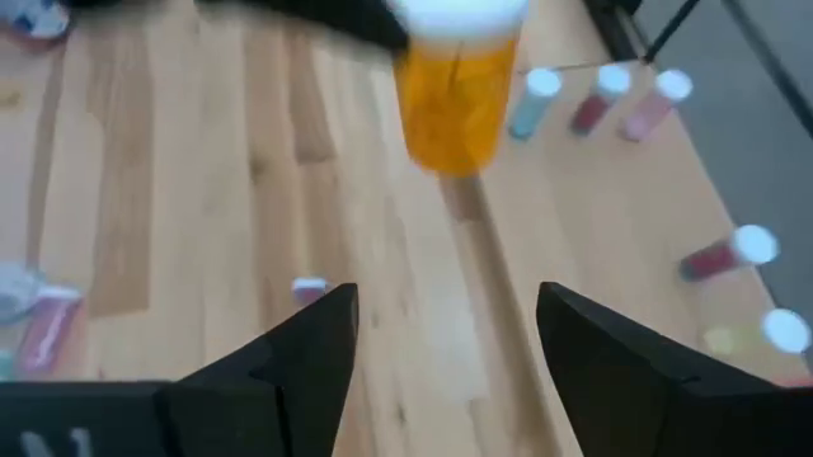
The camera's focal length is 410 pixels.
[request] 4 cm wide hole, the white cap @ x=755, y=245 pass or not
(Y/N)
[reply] Y.
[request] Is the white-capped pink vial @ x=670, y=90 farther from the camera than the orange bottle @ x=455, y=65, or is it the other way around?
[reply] white-capped pink vial
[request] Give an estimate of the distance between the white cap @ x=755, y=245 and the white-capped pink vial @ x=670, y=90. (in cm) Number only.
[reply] 13.0
